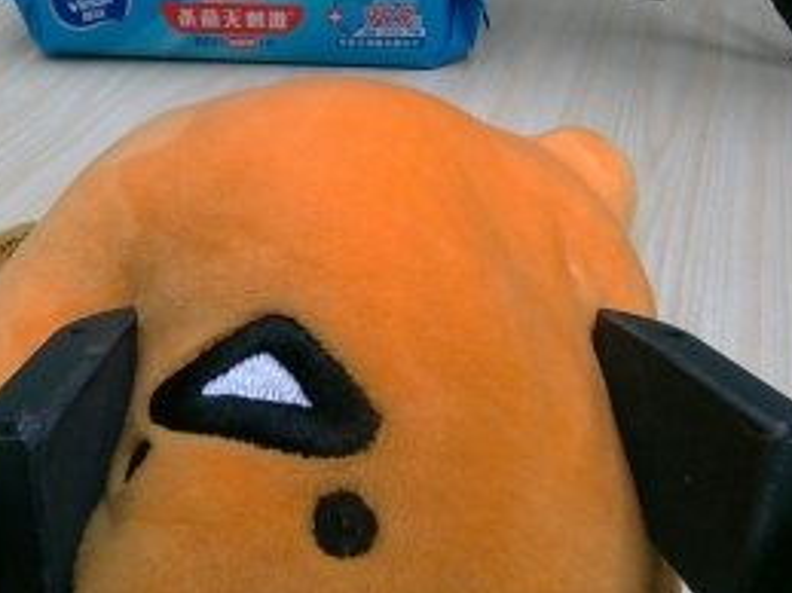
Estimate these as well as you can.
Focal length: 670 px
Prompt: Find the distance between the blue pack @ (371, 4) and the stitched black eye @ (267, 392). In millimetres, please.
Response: The direct distance between the blue pack @ (371, 4) and the stitched black eye @ (267, 392) works out to 252 millimetres.

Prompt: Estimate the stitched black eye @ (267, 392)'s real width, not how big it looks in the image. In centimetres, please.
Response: To grasp the stitched black eye @ (267, 392), the gripper must open about 1.4 centimetres.

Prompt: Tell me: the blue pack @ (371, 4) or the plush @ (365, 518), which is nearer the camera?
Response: Looking at the blue pack @ (371, 4) and the plush @ (365, 518), what sits nearer the lens is the plush.

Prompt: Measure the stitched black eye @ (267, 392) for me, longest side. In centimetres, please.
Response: The maximum extent of the stitched black eye @ (267, 392) is roughly 2.2 centimetres.

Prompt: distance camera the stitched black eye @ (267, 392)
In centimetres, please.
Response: Looking through the camera, the stitched black eye @ (267, 392) is about 7.4 centimetres away.

